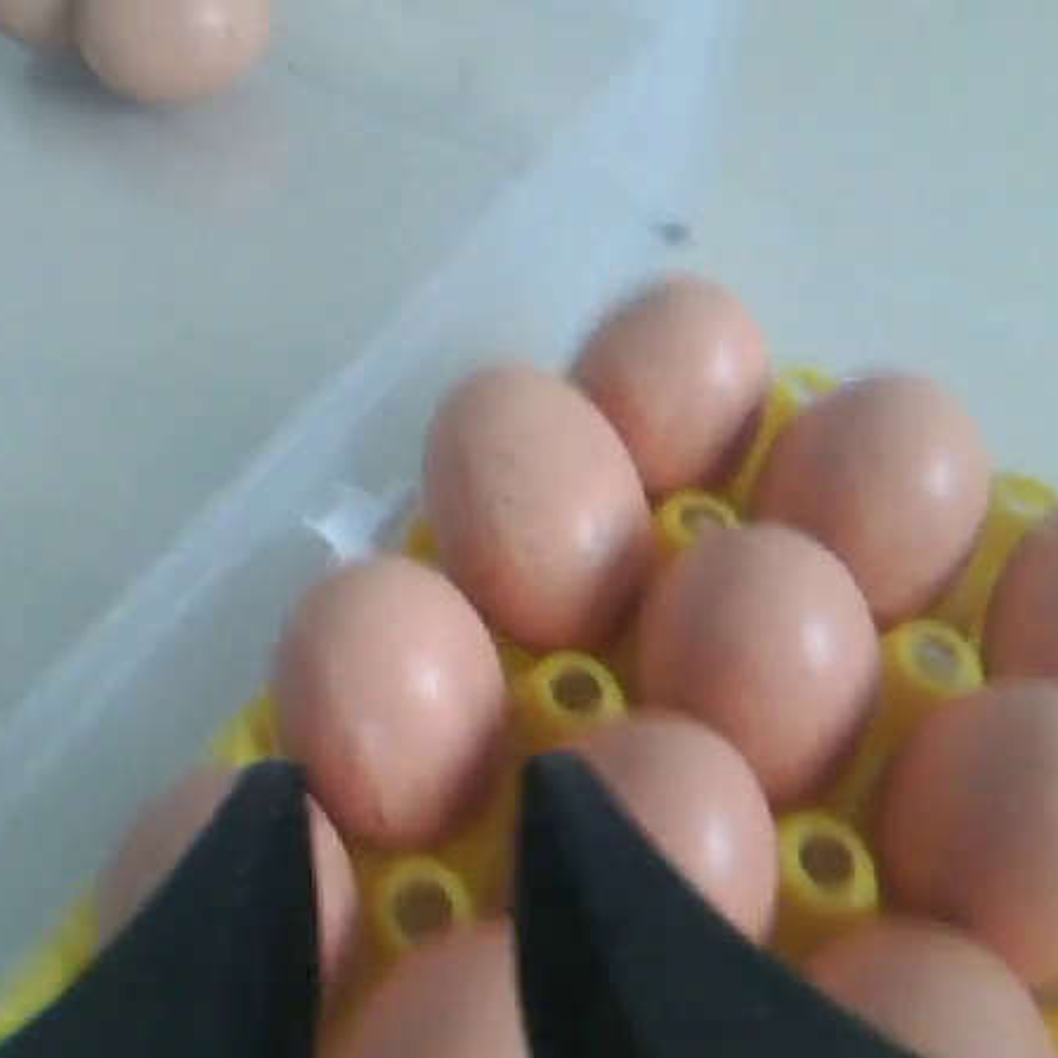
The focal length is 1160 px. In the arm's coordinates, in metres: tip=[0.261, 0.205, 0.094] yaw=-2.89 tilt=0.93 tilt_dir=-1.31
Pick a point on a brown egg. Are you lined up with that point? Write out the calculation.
Brown egg: at (438, 1040)
Spot straight below the gripper: (404, 962)
Offset right in the image ≈ 0.005 m
Offset up in the image ≈ -0.010 m
Image right, in the arm's axes = (cos(yaw), sin(yaw)) = (cos(-2.89), sin(-2.89)) = (-0.969, -0.249)
Image up, in the arm's axes = (-sin(yaw), cos(yaw)) = (0.249, -0.969)
Move = offset right × image right + offset up × image up = 0.005 × (-0.969, -0.249) + (-0.010) × (0.249, -0.969) = (-0.007, 0.008) m
Goal = tip + move = (0.261, 0.205) + (-0.007, 0.008) = (0.254, 0.213) m
Length of the move = √((-0.007)² + 0.008²) = 0.011 m
Lined up (within 0.02 m)? 0.011 < 0.02, so yes
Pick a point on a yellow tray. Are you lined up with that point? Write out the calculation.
Yellow tray: at (565, 693)
Spot straight below the gripper: (404, 962)
Offset right in the image ≈ 0.029 m
Offset up in the image ≈ 0.052 m
Image right, in the arm's axes = (cos(yaw), sin(yaw)) = (cos(-2.89), sin(-2.89)) = (-0.969, -0.249)
Image up, in the arm's axes = (-sin(yaw), cos(yaw)) = (0.249, -0.969)
Move = offset right × image right + offset up × image up = 0.029 × (-0.969, -0.249) + 0.052 × (0.249, -0.969) = (-0.015, -0.058) m
Goal = tip + move = (0.261, 0.205) + (-0.015, -0.058) = (0.246, 0.147) m
Length of the move = √((-0.015)² + (-0.058)²) = 0.060 m
Lined up (within 0.02 m)? 0.060 ≥ 0.02, so no
